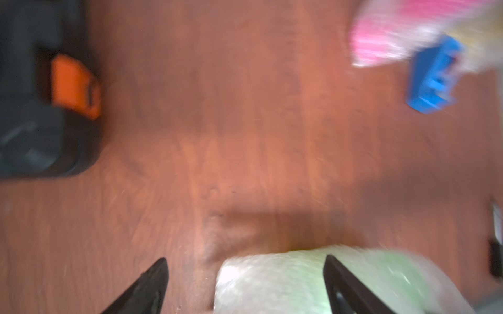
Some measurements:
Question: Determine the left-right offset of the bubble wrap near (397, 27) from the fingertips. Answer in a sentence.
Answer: The lateral shift required before the jaws line up with the bubble wrap near (397, 27) is 22.8 centimetres right.

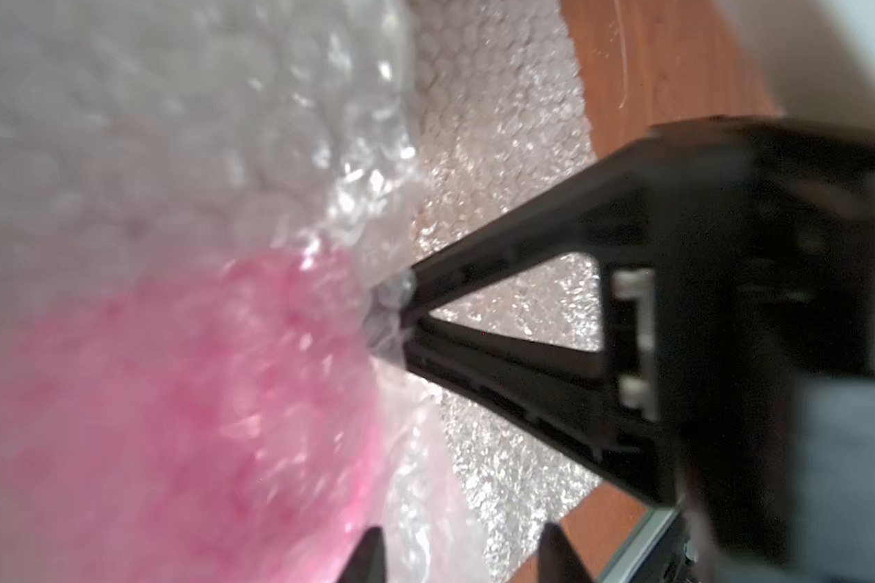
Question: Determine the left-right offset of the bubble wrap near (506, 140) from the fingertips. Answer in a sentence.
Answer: The lateral shift required before the jaws line up with the bubble wrap near (506, 140) is 1.8 centimetres right.

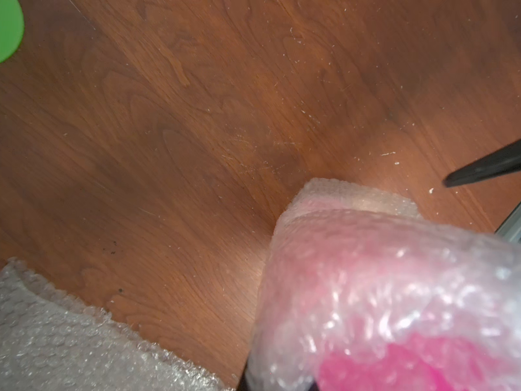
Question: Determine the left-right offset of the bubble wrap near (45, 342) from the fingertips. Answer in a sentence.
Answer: The lateral shift required before the jaws line up with the bubble wrap near (45, 342) is 20.5 centimetres left.

